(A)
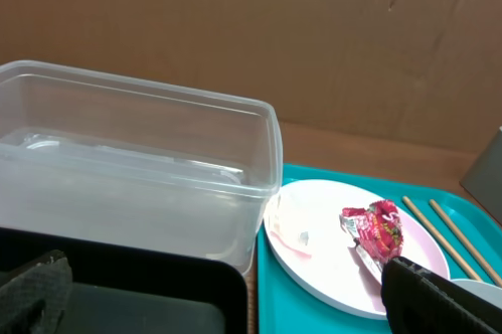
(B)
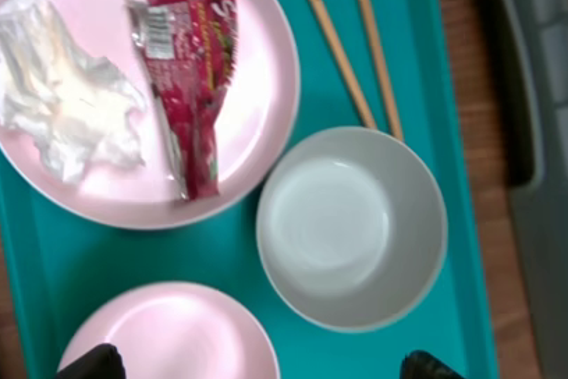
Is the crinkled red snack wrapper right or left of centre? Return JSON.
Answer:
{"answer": "left"}
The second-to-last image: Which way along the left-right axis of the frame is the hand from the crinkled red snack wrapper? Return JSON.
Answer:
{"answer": "left"}
